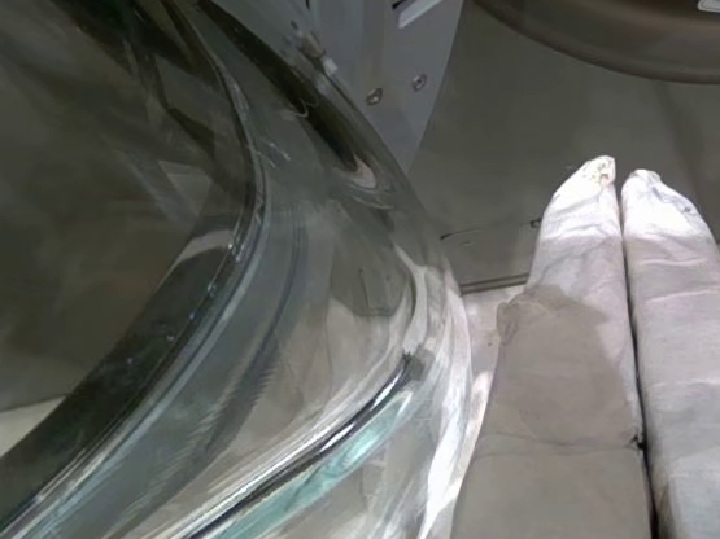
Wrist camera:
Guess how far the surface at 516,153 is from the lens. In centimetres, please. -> 53.1 cm from the camera.
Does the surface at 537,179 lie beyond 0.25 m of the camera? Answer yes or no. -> Yes.
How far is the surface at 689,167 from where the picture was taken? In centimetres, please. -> The depth is 57.5 cm.
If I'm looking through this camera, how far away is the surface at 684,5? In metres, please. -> Roughly 0.445 m.
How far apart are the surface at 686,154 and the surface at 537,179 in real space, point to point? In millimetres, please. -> I get 106 mm.
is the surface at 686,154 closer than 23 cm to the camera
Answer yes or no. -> No.
